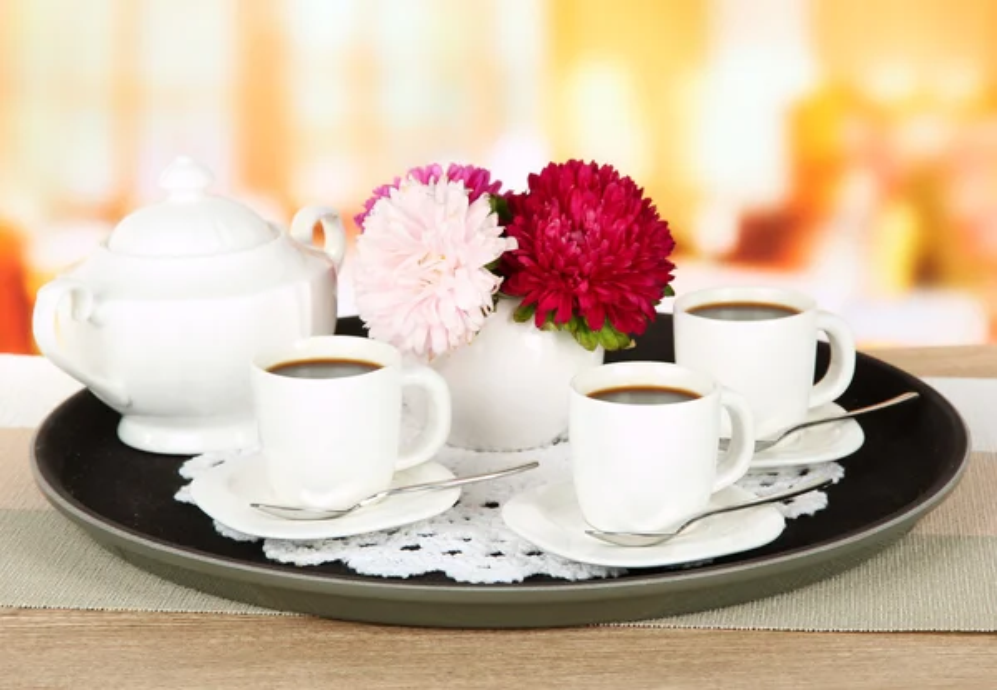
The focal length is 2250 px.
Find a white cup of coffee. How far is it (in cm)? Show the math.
Position in the image: (339, 418)
Edge pixels: (260, 433), (449, 399)
Size in the image = √((449 − 260)² + (433 − 399)²) = 192 px
Actual size ≈ 7.8 cm
Depth = focal length × actual size ÷ size in the image = 2250 × 7.8 ÷ 192 = 91.4 cm
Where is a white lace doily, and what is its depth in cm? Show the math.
Position in the image: (481, 522)
Edge pixels: (176, 497), (839, 478)
Size in the image = √((839 − 176)² + (497 − 478)²) = 663 px
Actual size ≈ 26.7 cm
Depth = focal length × actual size ÷ size in the image = 2250 × 26.7 ÷ 663 = 90.6 cm
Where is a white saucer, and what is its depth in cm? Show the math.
Position in the image: (698, 542)
Edge pixels: (505, 522), (781, 532)
Size in the image = √((781 − 505)² + (532 − 522)²) = 276 px
Actual size ≈ 11.0 cm
Depth = focal length × actual size ÷ size in the image = 2250 × 11.0 ÷ 276 = 89.7 cm
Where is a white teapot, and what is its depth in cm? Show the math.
Position in the image: (190, 313)
Edge pixels: (83, 383), (333, 210)
Size in the image = √((333 − 83)² + (383 − 210)²) = 304 px
Actual size ≈ 13.9 cm
Depth = focal length × actual size ÷ size in the image = 2250 × 13.9 ÷ 304 = 102.9 cm
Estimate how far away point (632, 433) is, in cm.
86.5
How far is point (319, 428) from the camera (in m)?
0.91
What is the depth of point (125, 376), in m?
1.03
